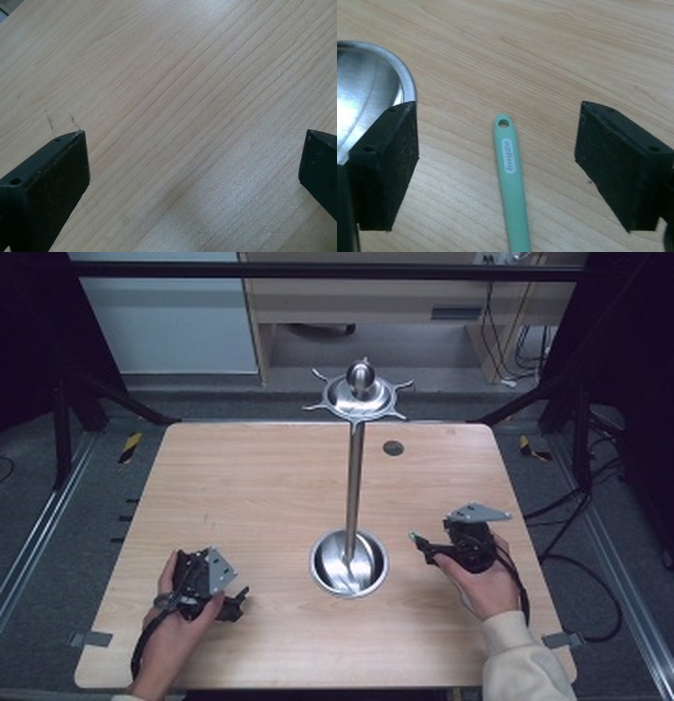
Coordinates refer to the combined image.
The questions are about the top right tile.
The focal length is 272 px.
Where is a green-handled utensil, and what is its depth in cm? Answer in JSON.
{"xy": [511, 182], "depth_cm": 16.4}
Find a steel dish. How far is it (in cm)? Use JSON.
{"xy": [355, 78], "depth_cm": 21.9}
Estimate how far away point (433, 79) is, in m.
0.220
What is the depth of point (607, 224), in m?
0.155
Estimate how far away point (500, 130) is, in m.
0.186
